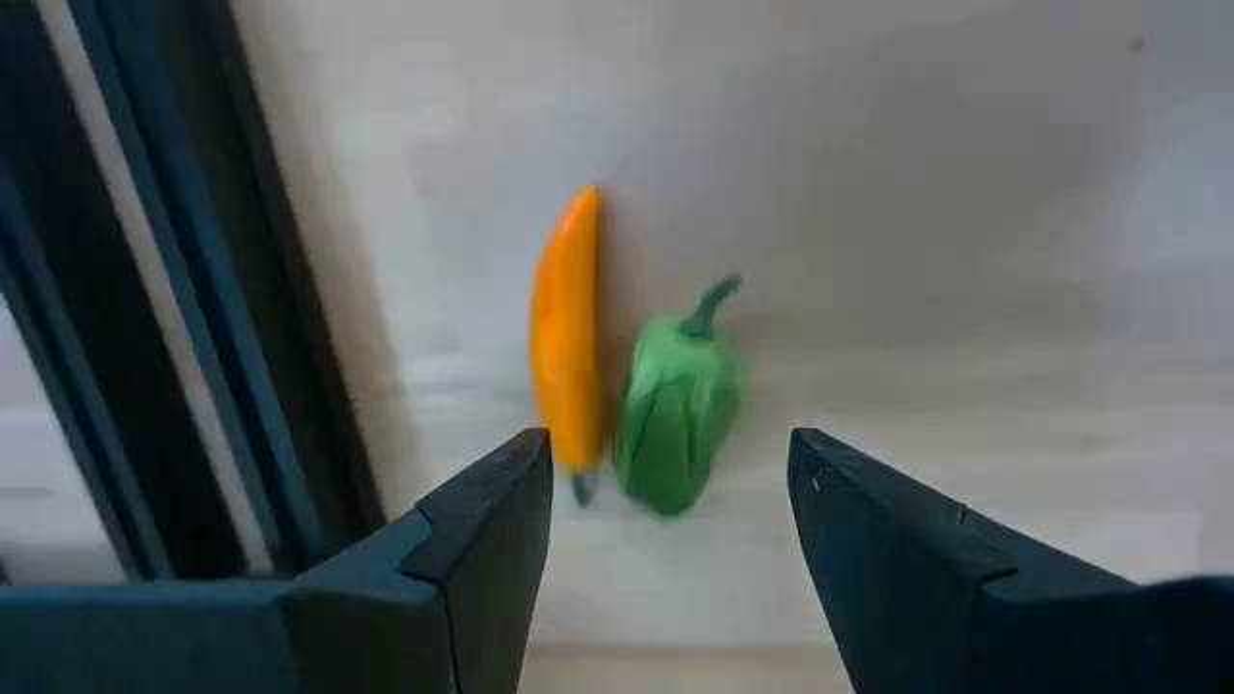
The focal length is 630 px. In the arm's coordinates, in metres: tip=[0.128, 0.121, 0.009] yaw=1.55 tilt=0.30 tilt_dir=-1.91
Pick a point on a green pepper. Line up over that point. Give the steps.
Green pepper: at (675, 409)
Spot straight below the gripper: (689, 440)
Gap right in the picture ≈ -0.003 m
Gap up in the picture ≈ 0.007 m
Picture right, in the arm's axes = (cos(yaw), sin(yaw)) = (cos(1.55), sin(1.55)) = (0.021, 1.000)
Picture up, in the arm's axes = (-sin(yaw), cos(yaw)) = (-1.000, 0.021)
Move = gap right × picture right + gap up × picture up = -0.003 × (0.021, 1.000) + 0.007 × (-1.000, 0.021) = (-0.007, -0.003) m
Target = tip + move = (0.128, 0.121) + (-0.007, -0.003) = (0.121, 0.118) m
Length of the move = √((-0.007)² + (-0.003)²) = 0.008 m
Lined up to begin with (within 0.02 m)? 0.008 < 0.02, so yes
